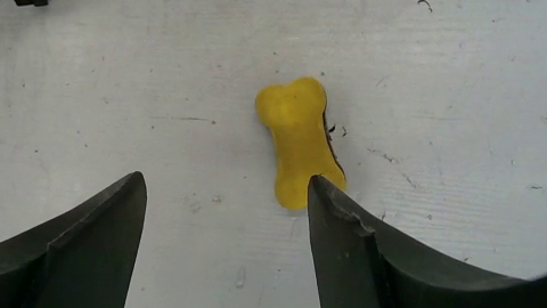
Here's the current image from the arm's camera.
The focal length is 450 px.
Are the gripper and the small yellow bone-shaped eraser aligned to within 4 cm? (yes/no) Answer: no
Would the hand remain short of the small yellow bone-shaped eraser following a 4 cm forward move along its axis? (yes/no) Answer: yes
